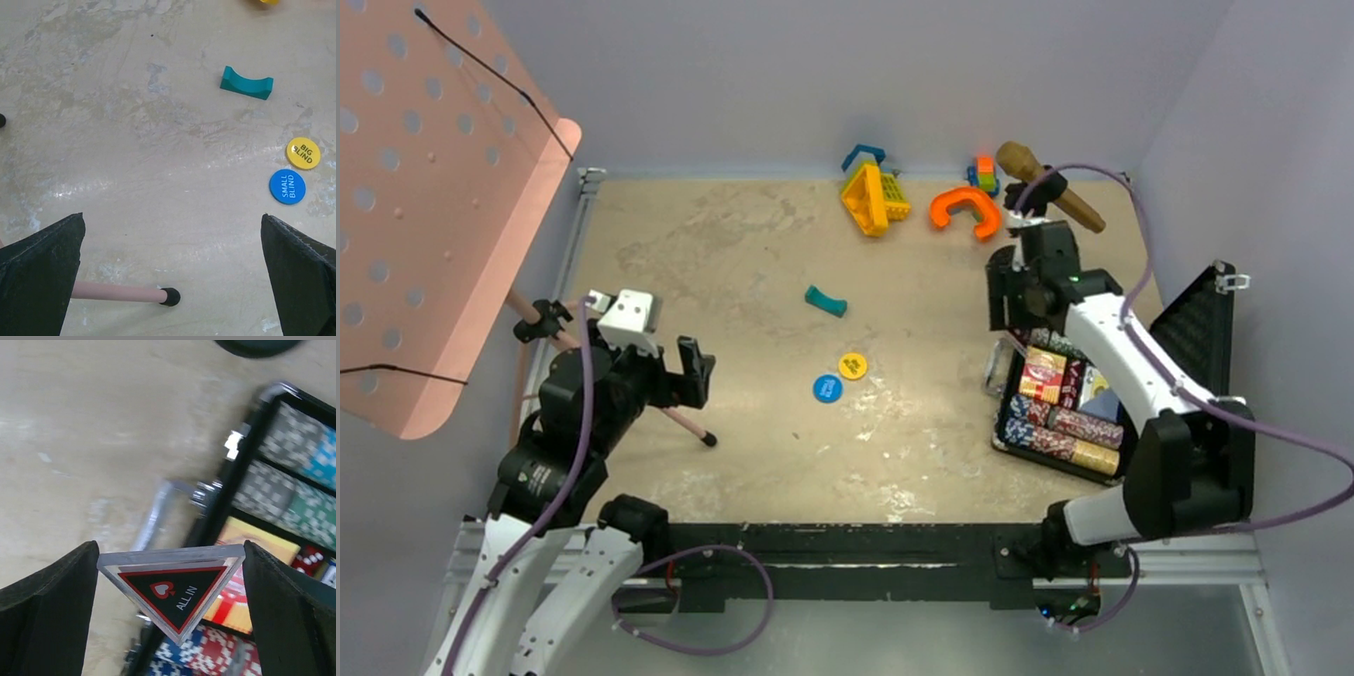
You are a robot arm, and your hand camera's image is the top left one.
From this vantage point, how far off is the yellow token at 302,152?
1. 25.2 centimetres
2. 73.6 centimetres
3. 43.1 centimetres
3
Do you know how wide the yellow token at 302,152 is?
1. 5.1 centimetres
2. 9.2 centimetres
1
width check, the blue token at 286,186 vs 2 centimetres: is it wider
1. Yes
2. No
1
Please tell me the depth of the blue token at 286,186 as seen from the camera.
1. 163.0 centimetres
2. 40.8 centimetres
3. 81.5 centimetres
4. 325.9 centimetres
2
